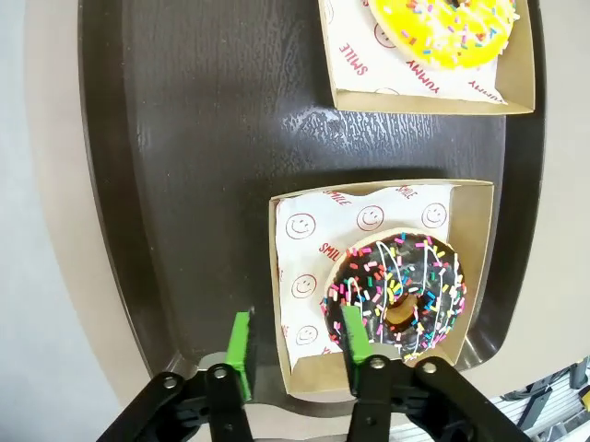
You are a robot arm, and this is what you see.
For this image, is the spot at pixel (165,284) less than 50 cm away from the camera? Answer yes or no.
=> yes
Is it the spot at pixel (300,349) or the boxed sprinkle donut at (398,295) that's closer to the camera? Answer in a sentence.
=> The nearer one is the boxed sprinkle donut at (398,295).
What is the range offset of the spot at pixel (412,135) behind the spot at pixel (173,43)? No need to be exact. Answer in a sentence.
=> The spot at pixel (412,135) is 3 cm farther back.
